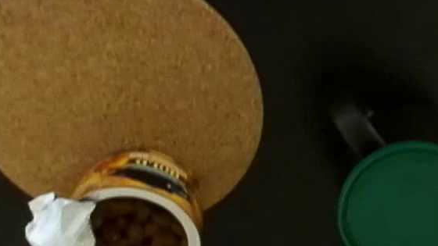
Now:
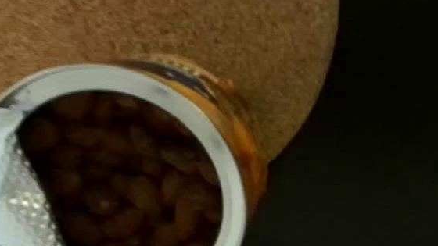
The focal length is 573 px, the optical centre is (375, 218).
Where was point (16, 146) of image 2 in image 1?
[89, 219]
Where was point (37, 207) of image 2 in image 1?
[91, 245]
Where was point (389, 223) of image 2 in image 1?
out of view
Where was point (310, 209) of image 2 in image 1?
[221, 236]
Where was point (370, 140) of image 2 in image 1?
[263, 206]
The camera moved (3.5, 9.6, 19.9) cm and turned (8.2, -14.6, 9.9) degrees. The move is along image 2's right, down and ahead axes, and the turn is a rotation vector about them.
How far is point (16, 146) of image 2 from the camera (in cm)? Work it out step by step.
Match in image 1: (89, 219)
Lens distortion: small
Without the rotation = (89, 219) rotated by (-8.2, 14.6, -9.9) degrees = (261, 332)
Parallax in x = 261 - 16 = 245 px
Pixels from centre = 261 - 375 = -114 px
Depth = (focal length * move right - pixels from centre * move ahead) / parallax = (573 * 3.5 - (-114) * 19.9) / 245 = (2005.5 - (-2268.6)) / 245 = 4274.1 / 245 = 17.4 cm
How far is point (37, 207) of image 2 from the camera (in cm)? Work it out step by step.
Match in image 1: (91, 245)
Lens distortion: small
Without the rotation = (91, 245) rotated by (-8.2, 14.6, -9.9) degrees = (266, 356)
Parallax in x = 266 - 37 = 229 px
Pixels from centre = 266 - 375 = -109 px
Depth = (focal length * move right - pixels from centre * move ahead) / parallax = (573 * 3.5 - (-109) * 19.9) / 229 = (2005.5 - (-2169.1)) / 229 = 4174.6 / 229 = 18.2 cm
